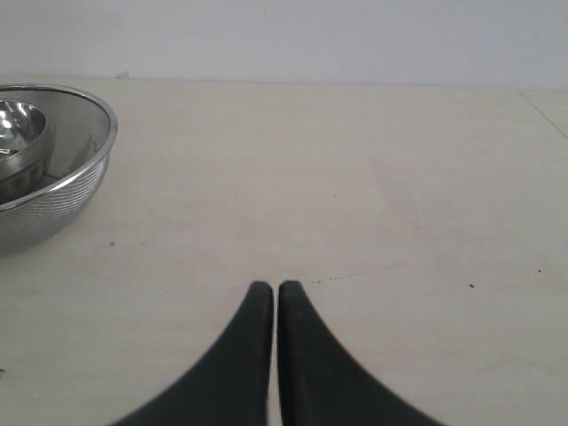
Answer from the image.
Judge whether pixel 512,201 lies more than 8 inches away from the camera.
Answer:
Yes
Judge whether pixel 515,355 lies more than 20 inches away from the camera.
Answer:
No
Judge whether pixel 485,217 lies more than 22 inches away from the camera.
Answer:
No
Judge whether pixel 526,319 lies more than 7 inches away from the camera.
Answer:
Yes
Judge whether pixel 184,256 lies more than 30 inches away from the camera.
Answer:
No
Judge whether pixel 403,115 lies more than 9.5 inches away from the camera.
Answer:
Yes
